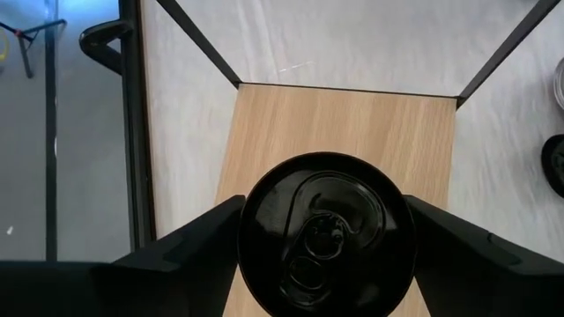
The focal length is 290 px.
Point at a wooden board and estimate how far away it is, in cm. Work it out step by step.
Position in the image: (390, 129)
Edge pixels: (228, 142), (450, 157)
Size in pixels = sqrt((450 - 228)**2 + (157 - 142)**2) = 223 px
Physical size ~ 19.3 cm
Distance = focal length * physical size / size in pixels = 290 * 19.3 / 223 = 25.1 cm
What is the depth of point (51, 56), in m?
1.62
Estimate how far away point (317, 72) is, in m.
0.32
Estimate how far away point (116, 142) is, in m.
1.40
